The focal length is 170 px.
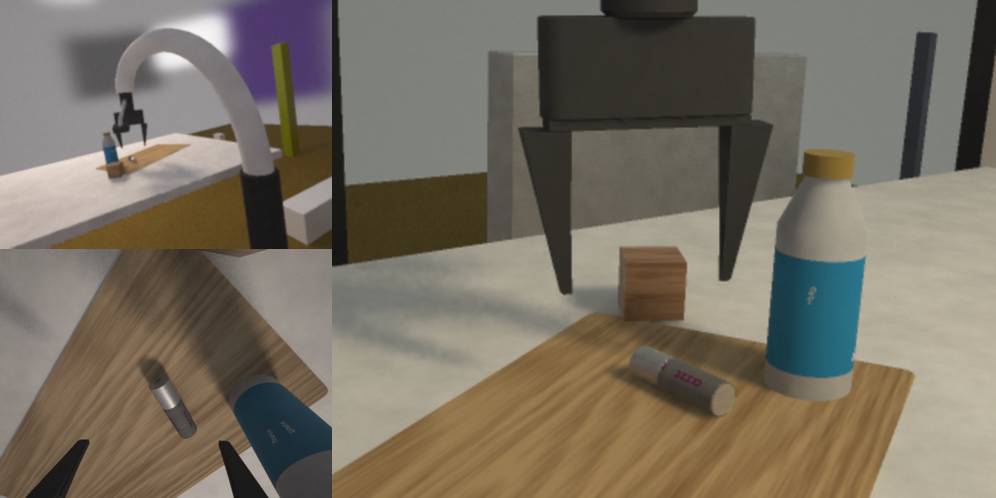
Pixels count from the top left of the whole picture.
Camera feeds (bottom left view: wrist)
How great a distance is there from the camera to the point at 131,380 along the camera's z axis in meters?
0.173

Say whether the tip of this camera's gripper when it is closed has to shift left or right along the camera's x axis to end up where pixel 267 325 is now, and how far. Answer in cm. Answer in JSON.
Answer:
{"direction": "right", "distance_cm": 9.6}

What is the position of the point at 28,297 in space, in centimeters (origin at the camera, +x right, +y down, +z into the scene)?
(-10.7, -6.0, 13.6)

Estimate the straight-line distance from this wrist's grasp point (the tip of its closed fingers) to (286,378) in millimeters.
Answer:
147

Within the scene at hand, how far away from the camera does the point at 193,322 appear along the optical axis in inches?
5.81

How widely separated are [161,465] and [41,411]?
159 millimetres

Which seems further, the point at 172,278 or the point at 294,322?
the point at 294,322

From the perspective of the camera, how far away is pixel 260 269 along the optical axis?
13.2 centimetres

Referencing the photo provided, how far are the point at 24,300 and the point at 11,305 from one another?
0.038ft

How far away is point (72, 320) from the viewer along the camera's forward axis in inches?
5.73

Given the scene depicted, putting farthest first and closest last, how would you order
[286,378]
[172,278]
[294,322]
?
1. [286,378]
2. [294,322]
3. [172,278]

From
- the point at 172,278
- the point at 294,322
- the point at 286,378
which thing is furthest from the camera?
the point at 286,378

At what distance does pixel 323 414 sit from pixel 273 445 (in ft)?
0.458

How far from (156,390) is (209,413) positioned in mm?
76

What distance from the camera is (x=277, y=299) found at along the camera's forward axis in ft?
0.467

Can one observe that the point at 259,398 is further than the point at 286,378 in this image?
No

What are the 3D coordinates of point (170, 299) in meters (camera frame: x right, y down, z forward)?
(0.004, -0.059, 0.139)

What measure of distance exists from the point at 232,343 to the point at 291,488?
10.9cm

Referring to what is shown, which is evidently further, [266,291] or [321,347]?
[321,347]

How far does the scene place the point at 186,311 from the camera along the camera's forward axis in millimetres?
143

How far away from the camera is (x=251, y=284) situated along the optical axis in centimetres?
13.7

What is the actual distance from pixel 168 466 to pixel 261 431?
0.152 meters

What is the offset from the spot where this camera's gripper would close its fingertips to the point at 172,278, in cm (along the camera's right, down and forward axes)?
(1.3, -11.9, 1.0)

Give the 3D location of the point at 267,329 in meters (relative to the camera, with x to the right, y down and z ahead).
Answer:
(0.088, -0.038, 0.152)

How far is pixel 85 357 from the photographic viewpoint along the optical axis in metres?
0.159

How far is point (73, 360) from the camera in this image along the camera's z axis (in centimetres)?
16.0
